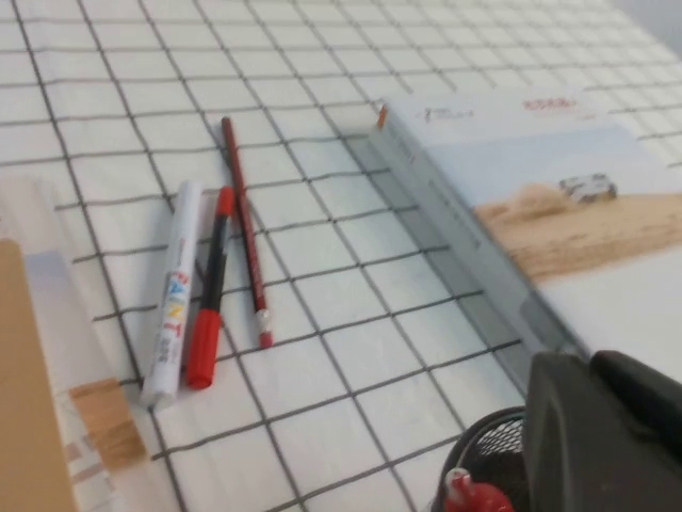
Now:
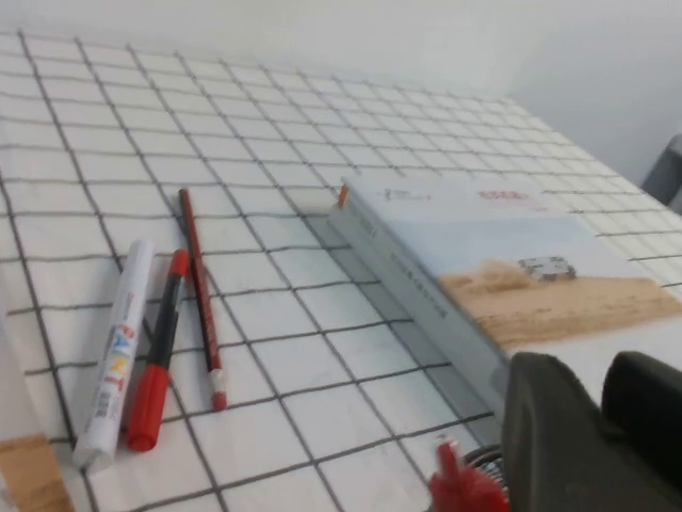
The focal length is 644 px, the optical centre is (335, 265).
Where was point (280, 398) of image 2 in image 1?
[321, 334]
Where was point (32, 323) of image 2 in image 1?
[96, 270]
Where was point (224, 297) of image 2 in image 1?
[268, 233]
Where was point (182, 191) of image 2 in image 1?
[225, 120]
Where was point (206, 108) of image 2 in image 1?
[244, 16]
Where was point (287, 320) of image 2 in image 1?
[327, 254]
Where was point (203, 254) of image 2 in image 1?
[246, 188]
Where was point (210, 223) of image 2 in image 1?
[253, 153]
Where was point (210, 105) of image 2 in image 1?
[249, 11]
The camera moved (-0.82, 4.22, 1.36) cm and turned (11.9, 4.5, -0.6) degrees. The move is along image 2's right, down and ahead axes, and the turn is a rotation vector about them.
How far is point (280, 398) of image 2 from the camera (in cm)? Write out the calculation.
Match in image 1: (321, 334)
Lens distortion: small
Without the rotation = (321, 334) rotated by (-11.9, -4.5, 0.6) degrees = (267, 475)
Disparity in y = 475 - 398 = 77 px
Pixels from centre = 475 - 265 = 210 px
Depth = (focal length * move down - pixels from centre * move ahead) / disparity = (644 * 4.22 - 210 * 1.36) / 77 = (2717.68 - 285.6) / 77 = 2432.08 / 77 = 31.6 cm
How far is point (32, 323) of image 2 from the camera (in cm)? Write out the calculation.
Match in image 1: (96, 270)
Lens distortion: small
Without the rotation = (96, 270) rotated by (-11.9, -4.5, 0.6) degrees = (29, 406)
Disparity in y = 406 - 323 = 83 px
Pixels from centre = 406 - 265 = 141 px
Depth = (focal length * move down - pixels from centre * move ahead) / disparity = (644 * 4.22 - 141 * 1.36) / 83 = (2717.68 - 191.76) / 83 = 2525.92 / 83 = 30.4 cm
